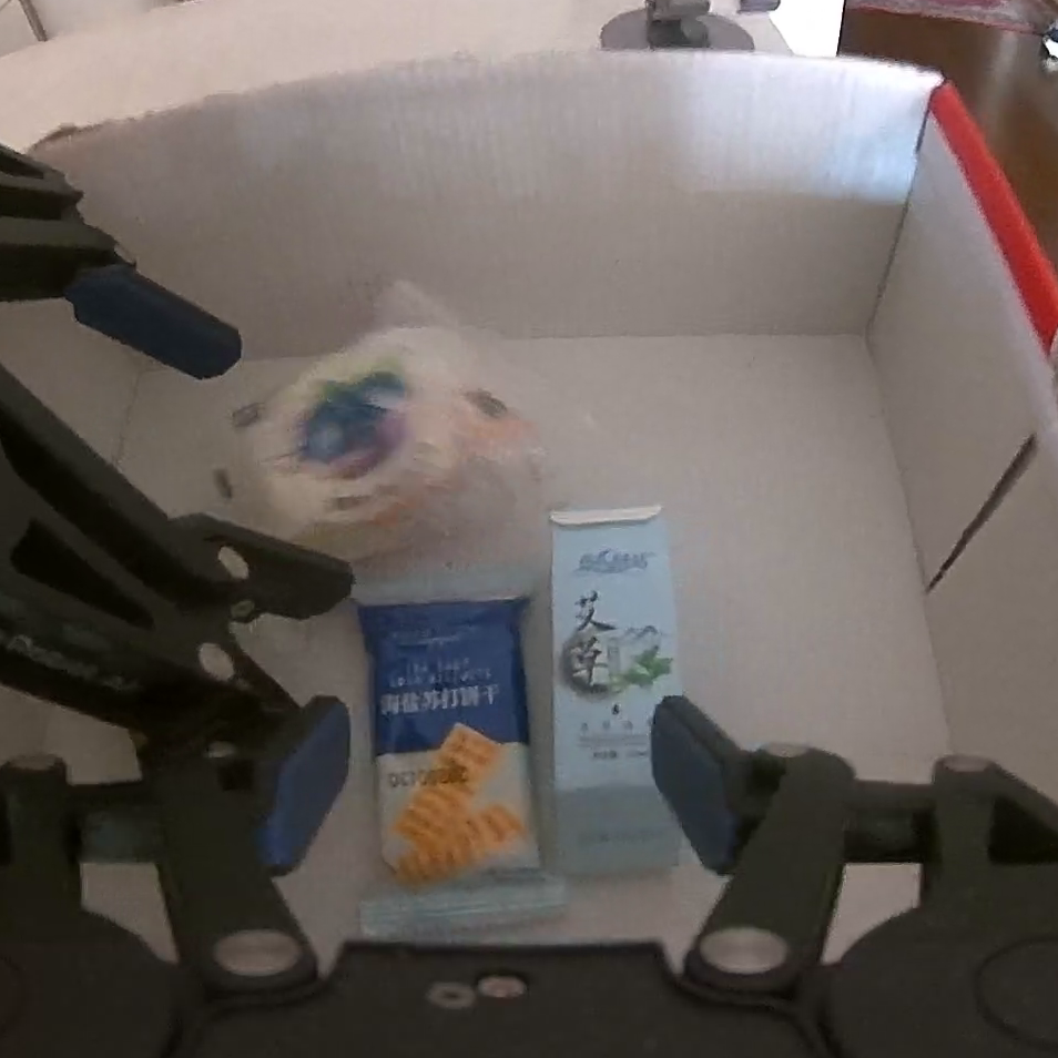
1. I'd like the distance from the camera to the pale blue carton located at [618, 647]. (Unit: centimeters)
19.1 cm.
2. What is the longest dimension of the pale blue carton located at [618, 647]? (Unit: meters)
0.092 m.
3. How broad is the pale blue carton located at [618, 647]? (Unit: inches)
1.1 in.
